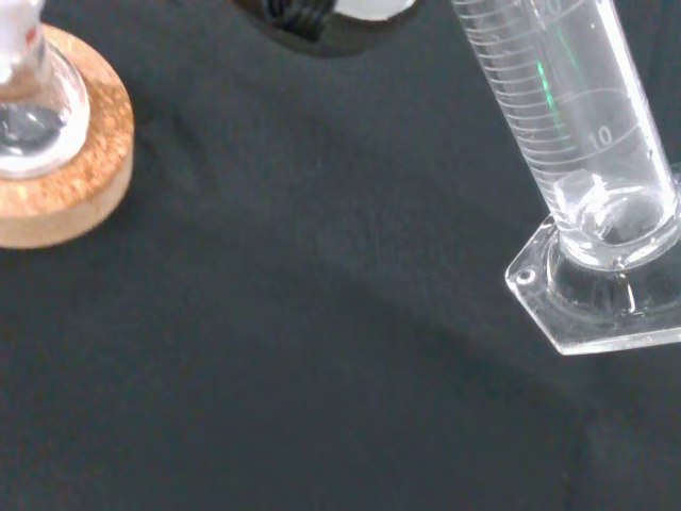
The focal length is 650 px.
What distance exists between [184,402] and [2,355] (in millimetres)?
65

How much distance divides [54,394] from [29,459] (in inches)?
0.89

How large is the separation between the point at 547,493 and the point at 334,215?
15.0 cm

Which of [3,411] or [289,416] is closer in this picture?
[3,411]

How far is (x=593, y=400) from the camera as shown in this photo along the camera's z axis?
0.302 meters

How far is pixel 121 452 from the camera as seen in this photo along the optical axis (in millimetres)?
230

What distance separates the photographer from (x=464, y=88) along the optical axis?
1.140 feet

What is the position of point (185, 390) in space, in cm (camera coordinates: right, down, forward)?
(-5.9, 5.0, 24.5)

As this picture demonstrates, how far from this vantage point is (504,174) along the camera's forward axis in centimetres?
33.5

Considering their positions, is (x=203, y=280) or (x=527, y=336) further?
(x=527, y=336)

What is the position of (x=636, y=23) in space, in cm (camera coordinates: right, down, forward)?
(18.7, -14.9, 41.9)

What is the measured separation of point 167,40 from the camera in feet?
0.978

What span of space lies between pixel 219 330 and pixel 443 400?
0.099 m

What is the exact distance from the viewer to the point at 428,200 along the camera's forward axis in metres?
0.313

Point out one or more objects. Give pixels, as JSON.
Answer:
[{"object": "clear graduated cylinder", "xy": [580, 160]}]

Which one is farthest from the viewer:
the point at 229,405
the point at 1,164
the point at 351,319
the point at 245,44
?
the point at 245,44

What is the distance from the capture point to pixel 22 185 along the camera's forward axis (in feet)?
0.720

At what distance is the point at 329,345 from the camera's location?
10.62 inches
